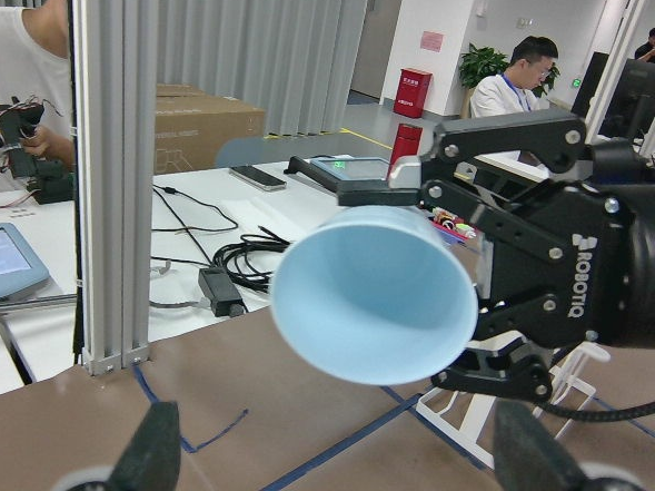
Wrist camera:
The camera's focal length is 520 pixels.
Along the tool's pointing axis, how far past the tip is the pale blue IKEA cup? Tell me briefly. Looks like 5.1 inches.
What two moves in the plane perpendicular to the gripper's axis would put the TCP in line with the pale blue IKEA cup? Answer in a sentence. I'd say 1.1 inches to the right and 0.0 inches up.
